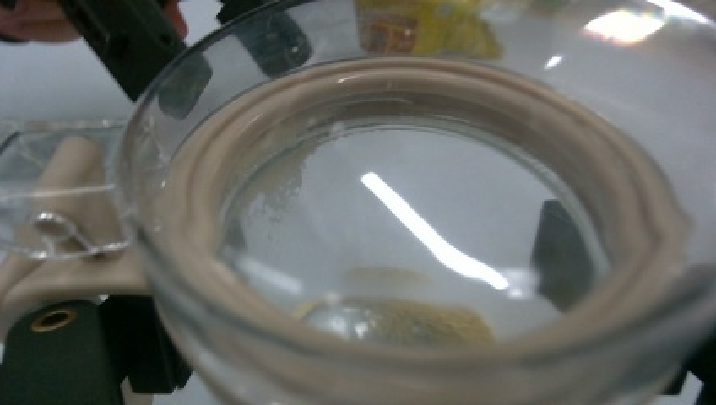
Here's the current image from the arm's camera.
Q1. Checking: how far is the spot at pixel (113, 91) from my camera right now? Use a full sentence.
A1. The depth at the spot at pixel (113, 91) is 0.292 metres.

